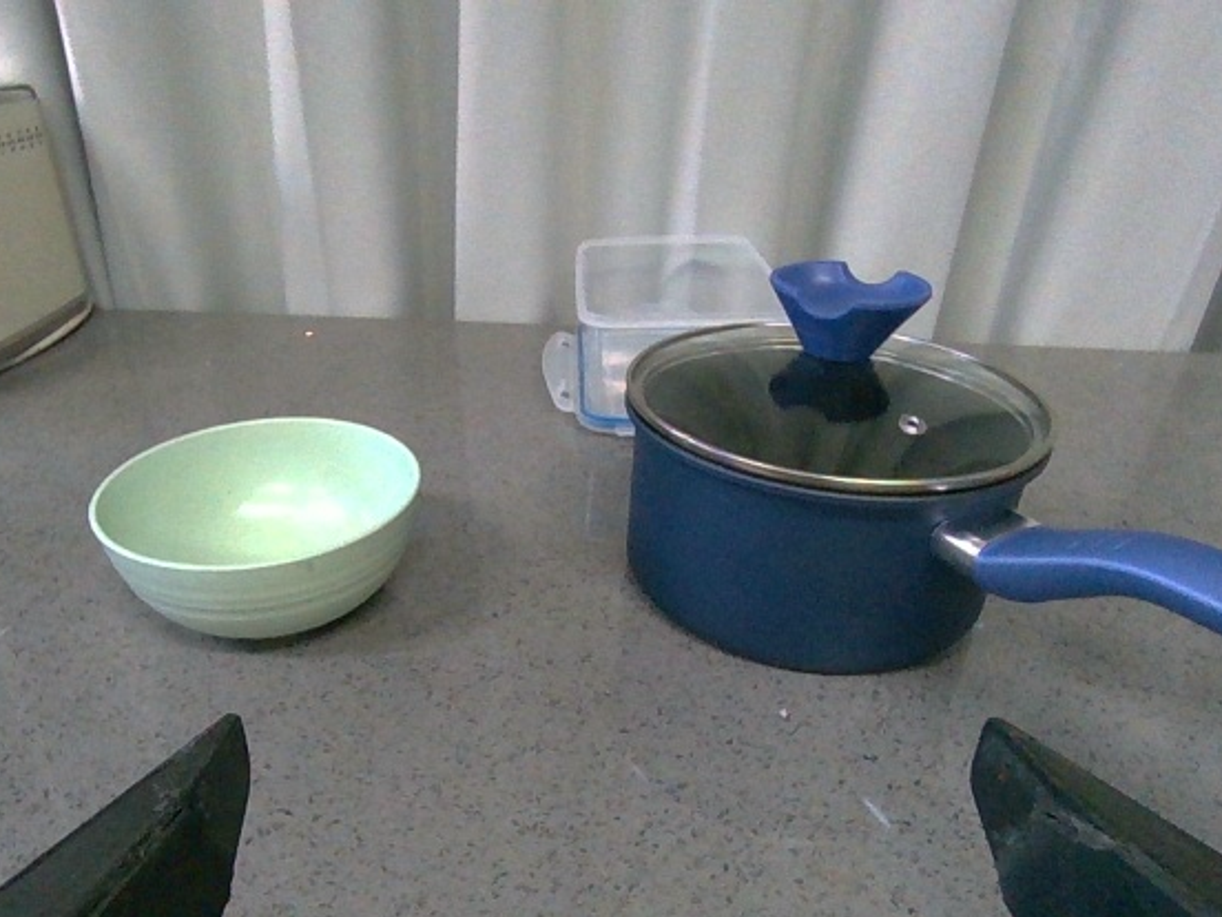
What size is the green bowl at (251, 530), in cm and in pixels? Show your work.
True size: about 12.1 cm
Opposite edges: (91, 528), (408, 528)
Size in the image = 408 - 91 = 317 px
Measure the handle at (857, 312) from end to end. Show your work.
True size: about 4.6 cm
Opposite edges: (786, 312), (915, 312)
Size in the image = 915 - 786 = 129 px
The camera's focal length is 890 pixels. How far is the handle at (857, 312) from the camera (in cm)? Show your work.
Depth = focal length * true size / size in the image = 890 * 4.6 / 129 = 31.7 cm
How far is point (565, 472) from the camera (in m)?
0.500
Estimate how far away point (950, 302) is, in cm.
71.2
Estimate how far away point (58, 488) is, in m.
0.488
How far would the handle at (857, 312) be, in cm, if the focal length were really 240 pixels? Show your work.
Depth = focal length * true size / size in the image = 240 * 4.6 / 129 = 8.6 cm
